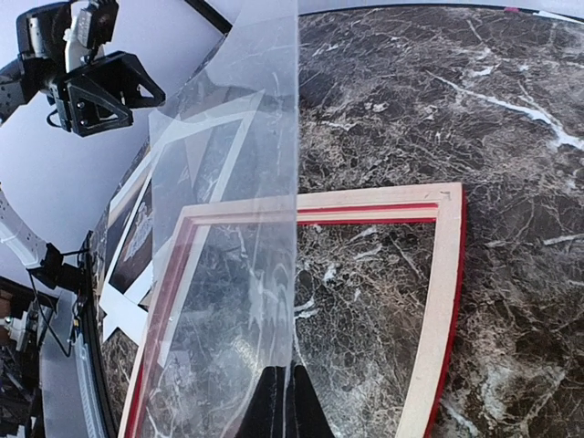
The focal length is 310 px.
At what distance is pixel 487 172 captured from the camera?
0.613ft

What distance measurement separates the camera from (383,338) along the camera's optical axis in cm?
19.2

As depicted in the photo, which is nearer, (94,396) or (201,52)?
(94,396)

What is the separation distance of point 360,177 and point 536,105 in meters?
0.162

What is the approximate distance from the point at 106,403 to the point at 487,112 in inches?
24.26

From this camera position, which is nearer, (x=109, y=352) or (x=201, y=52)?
(x=109, y=352)

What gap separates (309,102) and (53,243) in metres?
0.861

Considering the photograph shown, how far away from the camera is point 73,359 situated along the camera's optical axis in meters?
0.542

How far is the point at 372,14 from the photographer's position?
0.352 metres

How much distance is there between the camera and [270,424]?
62 millimetres

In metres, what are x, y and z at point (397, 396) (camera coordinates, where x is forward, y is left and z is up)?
(0.167, -0.072, -0.112)

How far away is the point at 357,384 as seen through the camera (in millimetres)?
188

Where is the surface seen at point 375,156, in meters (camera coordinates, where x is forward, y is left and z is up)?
(0.258, -0.079, 0.054)

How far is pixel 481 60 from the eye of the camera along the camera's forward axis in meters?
0.219

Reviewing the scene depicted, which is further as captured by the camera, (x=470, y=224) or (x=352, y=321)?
(x=352, y=321)

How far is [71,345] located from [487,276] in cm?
79.3

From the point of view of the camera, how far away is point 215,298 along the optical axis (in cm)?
30.4

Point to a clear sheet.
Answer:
[237,183]
